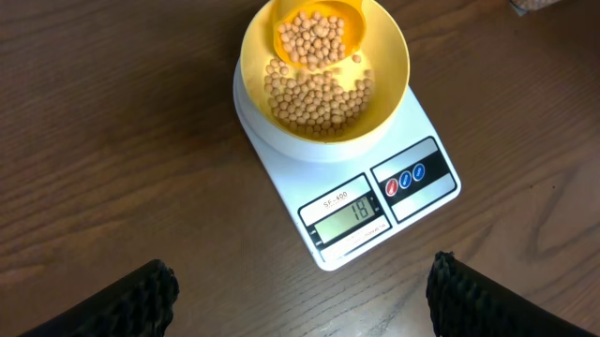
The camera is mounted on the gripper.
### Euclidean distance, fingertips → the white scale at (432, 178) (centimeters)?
I'd put it at 21.6 centimeters.

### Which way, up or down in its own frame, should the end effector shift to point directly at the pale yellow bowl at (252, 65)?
It's up.

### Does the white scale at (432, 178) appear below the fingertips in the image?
No.

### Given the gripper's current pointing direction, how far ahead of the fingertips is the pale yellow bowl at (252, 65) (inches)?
6.4 inches in the pointing direction.

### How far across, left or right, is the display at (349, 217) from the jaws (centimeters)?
Estimate: 4.1 centimeters right.

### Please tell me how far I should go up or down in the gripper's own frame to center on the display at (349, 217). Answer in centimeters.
It's 8.1 centimeters down.

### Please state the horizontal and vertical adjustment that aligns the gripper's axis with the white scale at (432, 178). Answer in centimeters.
It's 11.8 centimeters right and 5.6 centimeters down.

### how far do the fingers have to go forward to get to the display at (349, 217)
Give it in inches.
Roughly 5.8 inches.

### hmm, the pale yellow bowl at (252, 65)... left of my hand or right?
My answer: left.

